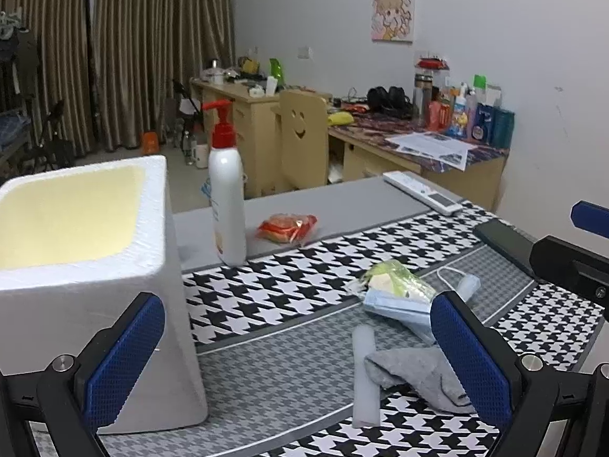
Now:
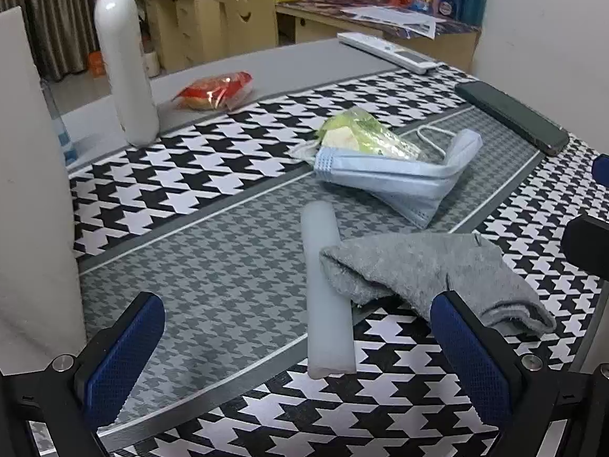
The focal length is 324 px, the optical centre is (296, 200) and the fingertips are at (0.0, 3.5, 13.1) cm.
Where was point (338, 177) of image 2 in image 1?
[378, 310]
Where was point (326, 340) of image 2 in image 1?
[363, 407]
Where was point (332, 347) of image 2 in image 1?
[366, 411]
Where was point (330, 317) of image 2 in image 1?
[367, 394]
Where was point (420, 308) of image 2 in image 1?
[420, 391]
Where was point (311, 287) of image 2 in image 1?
[357, 377]
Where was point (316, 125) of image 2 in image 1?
[364, 265]
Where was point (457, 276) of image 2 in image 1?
[447, 375]
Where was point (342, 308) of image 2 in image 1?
[374, 390]
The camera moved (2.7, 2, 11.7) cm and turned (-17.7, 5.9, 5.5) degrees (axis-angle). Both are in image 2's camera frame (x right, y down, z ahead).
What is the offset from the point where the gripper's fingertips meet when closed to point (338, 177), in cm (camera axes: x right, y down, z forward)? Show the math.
In image 1: (378, 310)
Lens distortion: too large to triangulate
Estimated depth ≈ 20.9 cm
Right of the camera = (x - centre x) * depth / focal length = (338 - 296) * 20.9 / 324 = 2.7 cm
Down from the camera = (y - centre y) * depth / focal length = (177 - 200) * 20.9 / 324 = -1.5 cm
Offset = (right, down, depth) - fingertips = (2.7, -1.5, 20.9) - (0.0, 3.5, 13.1) = (2.7, -5.0, 7.8) cm
If I closed now, would that point be between the fingertips? no
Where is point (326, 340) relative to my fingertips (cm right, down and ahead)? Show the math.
In image 1: (363, 407)
Lens distortion: too large to triangulate
Estimated depth ≈ 14.0 cm
Right of the camera ≈ 1.4 cm
Down from the camera ≈ 6.5 cm
Offset = (right, down, depth) - fingertips = (1.4, 6.5, 14.0) - (0.0, 3.5, 13.1) = (1.4, 3.0, 0.9) cm
If I closed now, would that point be between the fingertips? no
